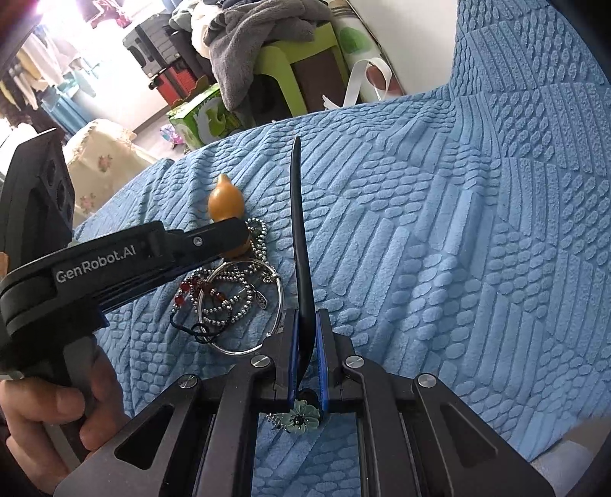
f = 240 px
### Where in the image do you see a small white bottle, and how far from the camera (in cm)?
Not visible.

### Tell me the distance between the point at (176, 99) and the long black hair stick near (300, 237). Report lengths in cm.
155.5

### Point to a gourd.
(225, 201)

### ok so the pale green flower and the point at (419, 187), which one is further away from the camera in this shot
point at (419, 187)

